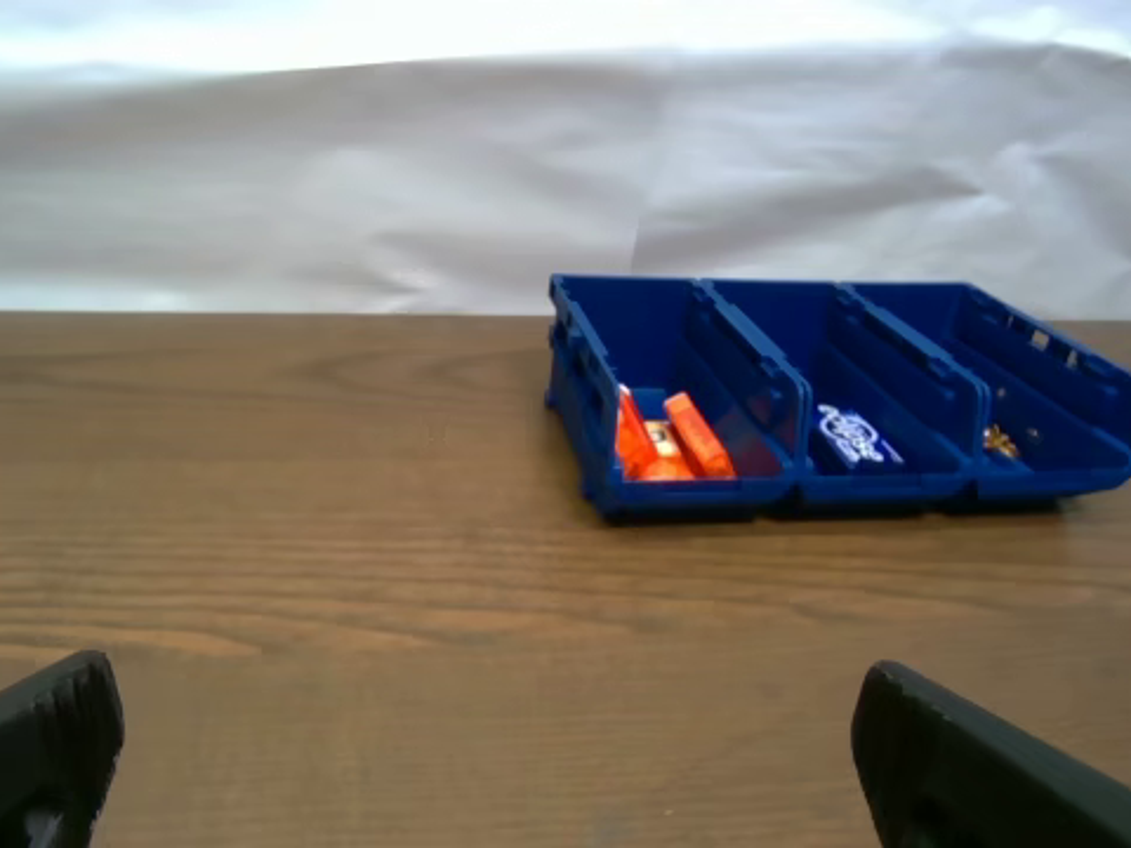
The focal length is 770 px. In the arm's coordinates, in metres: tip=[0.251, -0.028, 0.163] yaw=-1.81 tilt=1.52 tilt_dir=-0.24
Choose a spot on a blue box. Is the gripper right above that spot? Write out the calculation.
Blue box: at (915, 354)
Where the gripper would land: below the image
Offset right in the image ≈ 0.236 m
Offset up in the image ≈ 0.343 m
Image right, in the arm's axes = (cos(yaw), sin(yaw)) = (cos(-1.81), sin(-1.81)) = (-0.237, -0.972)
Image up, in the arm's axes = (-sin(yaw), cos(yaw)) = (0.972, -0.237)
Move = offset right * image right + offset up * image up = 0.236 * (-0.237, -0.972) + 0.343 * (0.972, -0.237) = (0.277, -0.311) m
New position = tip + move = (0.251, -0.028) + (0.277, -0.311) = (0.528, -0.339) m
Length of the move = sqrt(0.277^2 + (-0.311)^2) = 0.416 m
Lined up (within 0.02 m)? 0.416 >= 0.02, so no
